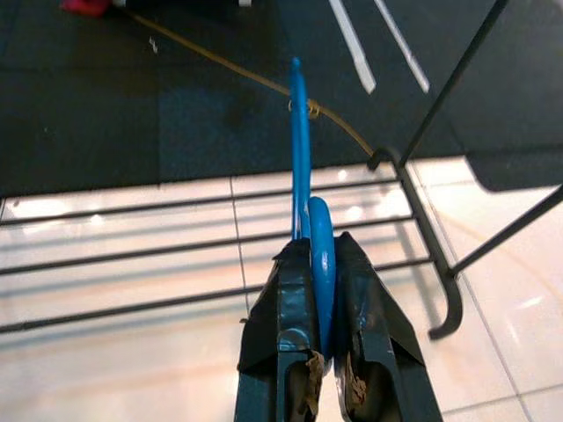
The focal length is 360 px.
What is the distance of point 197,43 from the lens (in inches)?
45.09

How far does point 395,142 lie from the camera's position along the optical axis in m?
1.064

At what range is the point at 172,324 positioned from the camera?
2.479 ft

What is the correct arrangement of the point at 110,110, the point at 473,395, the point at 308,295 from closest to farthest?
the point at 308,295 < the point at 473,395 < the point at 110,110

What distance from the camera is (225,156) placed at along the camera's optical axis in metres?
0.956

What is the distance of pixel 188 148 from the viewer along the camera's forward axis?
37.51 inches

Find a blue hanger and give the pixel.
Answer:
(302, 167)

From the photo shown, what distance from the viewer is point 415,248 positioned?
0.930 m

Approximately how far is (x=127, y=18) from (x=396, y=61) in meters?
0.920

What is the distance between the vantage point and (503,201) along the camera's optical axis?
3.349 feet

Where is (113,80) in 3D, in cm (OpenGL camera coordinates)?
(-49.6, 36.8, -102.9)

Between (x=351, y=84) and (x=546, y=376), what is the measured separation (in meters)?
0.935

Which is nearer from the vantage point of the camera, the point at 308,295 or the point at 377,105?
the point at 308,295

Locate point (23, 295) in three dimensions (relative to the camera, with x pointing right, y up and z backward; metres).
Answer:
(-0.553, -0.190, -0.746)

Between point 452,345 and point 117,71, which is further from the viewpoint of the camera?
point 117,71

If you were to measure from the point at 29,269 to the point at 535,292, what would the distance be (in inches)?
45.58

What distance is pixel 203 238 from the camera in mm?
853

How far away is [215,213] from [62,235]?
1.163 ft
